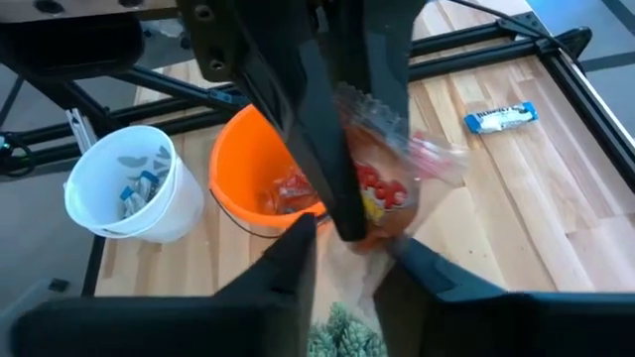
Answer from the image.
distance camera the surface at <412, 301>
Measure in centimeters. 6.9 centimeters
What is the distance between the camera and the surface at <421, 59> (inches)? 21.8 inches
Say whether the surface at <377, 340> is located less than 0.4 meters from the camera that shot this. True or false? true
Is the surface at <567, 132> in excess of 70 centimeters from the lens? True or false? false
